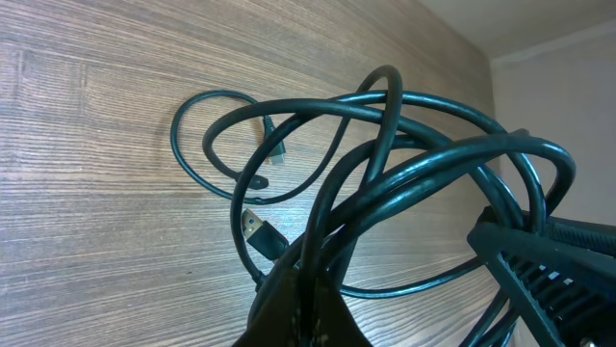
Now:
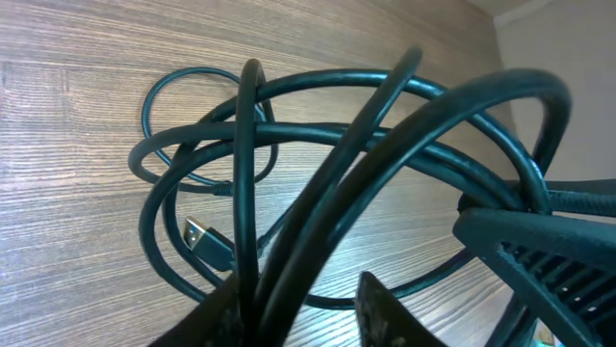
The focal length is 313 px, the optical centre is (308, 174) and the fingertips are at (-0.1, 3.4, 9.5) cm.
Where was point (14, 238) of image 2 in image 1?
[12, 229]
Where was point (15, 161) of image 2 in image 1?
[24, 151]
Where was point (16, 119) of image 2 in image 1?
[31, 108]
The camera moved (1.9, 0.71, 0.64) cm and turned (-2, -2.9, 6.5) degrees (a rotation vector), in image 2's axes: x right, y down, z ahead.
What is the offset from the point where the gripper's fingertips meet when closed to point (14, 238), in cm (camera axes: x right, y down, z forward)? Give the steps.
In image 1: (12, 229)
Lens distortion: small
Without the rotation = (12, 229) rotated by (2, 2.9, -6.5) degrees = (50, 246)
Parallax in x = 50 - 14 = 36 px
Pixels from centre = 50 - 308 = -258 px
Depth = (focal length × move right - pixels from centre × move ahead) / parallax = (313 × 1.9 - (-258) × 0.64) / 36 = (594.7 - (-165.12)) / 36 = 759.82 / 36 = 21.1 cm
Right of the camera ≈ -20.0 cm
Down from the camera ≈ 4.4 cm
From the fingertips = (right, down, depth) - fingertips = (-20.0, 4.4, 21.1) - (-0.1, 3.4, 9.5) = (-19.9, 1.0, 11.6) cm
Between the fingers? no
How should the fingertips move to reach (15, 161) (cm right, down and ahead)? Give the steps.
In image 1: (24, 151)
Lens distortion: small
Without the rotation = (24, 151) rotated by (2, 2.9, -6.5) degrees = (50, 171)
Parallax in x = 50 - 15 = 35 px
Pixels from centre = 50 - 308 = -258 px
Depth = (focal length × move right - pixels from centre × move ahead) / parallax = (313 × 1.9 - (-258) × 0.64) / 35 = (594.7 - (-165.12)) / 35 = 759.82 / 35 = 21.7 cm
Right of the camera ≈ -20.5 cm
Down from the camera ≈ -0.9 cm
From the fingertips = (right, down, depth) - fingertips = (-20.5, -0.9, 21.7) - (-0.1, 3.4, 9.5) = (-20.4, -4.3, 12.2) cm
Between the fingers? no
